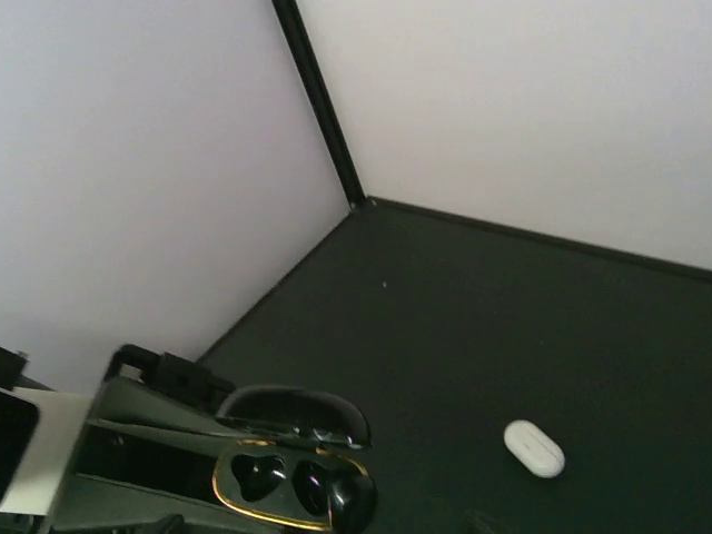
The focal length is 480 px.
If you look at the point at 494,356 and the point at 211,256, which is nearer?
the point at 494,356

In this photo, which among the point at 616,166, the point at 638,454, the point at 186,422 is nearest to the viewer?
the point at 186,422

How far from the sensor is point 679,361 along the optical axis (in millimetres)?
588

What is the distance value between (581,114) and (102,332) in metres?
0.769

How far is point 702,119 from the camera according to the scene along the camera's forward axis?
56.4 cm

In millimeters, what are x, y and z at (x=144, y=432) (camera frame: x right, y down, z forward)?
(-83, 65, 180)

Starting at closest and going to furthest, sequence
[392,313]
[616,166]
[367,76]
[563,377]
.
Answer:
[563,377], [616,166], [392,313], [367,76]

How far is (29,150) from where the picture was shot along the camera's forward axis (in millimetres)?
602

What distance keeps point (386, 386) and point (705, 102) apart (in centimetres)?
49.4

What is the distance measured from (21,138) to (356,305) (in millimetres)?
544

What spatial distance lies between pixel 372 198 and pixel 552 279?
43.1 centimetres

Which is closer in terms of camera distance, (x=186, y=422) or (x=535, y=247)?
(x=186, y=422)

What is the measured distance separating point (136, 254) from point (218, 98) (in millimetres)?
294

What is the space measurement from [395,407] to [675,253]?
0.436 m

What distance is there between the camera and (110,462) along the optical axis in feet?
0.591

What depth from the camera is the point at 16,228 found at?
0.615 m

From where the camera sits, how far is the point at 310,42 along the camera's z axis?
865 millimetres

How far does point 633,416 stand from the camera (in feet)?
1.827

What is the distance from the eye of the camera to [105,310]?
0.742 meters

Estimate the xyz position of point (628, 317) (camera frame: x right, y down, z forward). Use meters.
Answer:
(0.346, 0.065, 0.649)

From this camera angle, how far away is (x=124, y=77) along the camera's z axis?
668 mm

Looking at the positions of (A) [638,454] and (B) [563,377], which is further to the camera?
(B) [563,377]

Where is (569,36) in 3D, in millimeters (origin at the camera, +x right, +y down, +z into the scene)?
(248, -271, 588)
